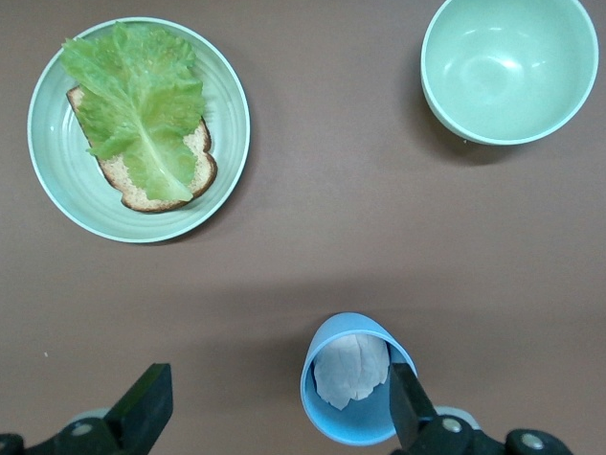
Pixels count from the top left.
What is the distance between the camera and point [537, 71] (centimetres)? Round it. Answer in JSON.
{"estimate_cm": 32}
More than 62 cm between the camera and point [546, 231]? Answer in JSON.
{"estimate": false}
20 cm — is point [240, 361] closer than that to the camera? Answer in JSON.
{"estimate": false}
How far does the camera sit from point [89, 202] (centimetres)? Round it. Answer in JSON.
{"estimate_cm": 34}
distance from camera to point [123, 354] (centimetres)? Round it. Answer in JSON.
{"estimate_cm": 36}
